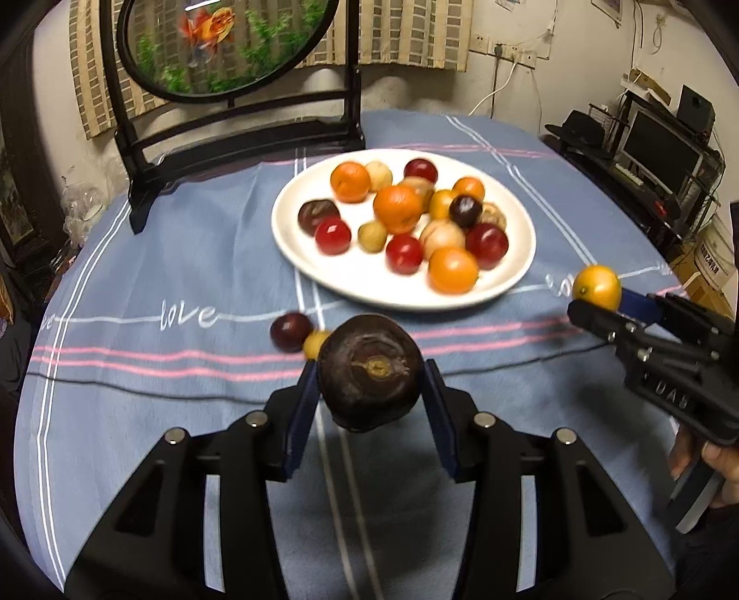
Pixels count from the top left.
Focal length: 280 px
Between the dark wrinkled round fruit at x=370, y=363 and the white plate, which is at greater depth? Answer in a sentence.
It's the white plate.
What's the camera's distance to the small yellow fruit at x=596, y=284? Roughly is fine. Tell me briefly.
Maybe 0.13 meters.
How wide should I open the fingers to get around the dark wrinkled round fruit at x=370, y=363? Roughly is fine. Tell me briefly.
Roughly 0.04 meters.
